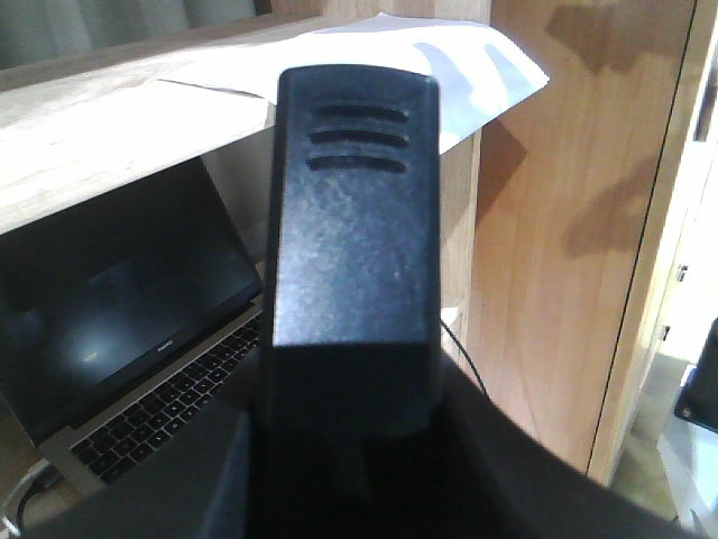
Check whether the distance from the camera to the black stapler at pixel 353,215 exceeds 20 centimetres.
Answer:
no
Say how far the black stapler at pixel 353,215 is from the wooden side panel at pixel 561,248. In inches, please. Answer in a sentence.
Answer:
The black stapler at pixel 353,215 and the wooden side panel at pixel 561,248 are 27.2 inches apart.
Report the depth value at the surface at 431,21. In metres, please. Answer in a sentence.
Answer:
The camera is separated from the surface at 431,21 by 0.542 metres.
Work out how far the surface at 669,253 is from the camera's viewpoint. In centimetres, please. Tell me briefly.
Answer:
The surface at 669,253 is at a depth of 72.2 centimetres.
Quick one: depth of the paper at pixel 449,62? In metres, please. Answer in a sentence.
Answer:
Measured from the camera, the paper at pixel 449,62 is 0.474 metres away.
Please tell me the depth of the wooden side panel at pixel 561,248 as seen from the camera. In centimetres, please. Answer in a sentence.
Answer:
The depth of the wooden side panel at pixel 561,248 is 72.7 centimetres.
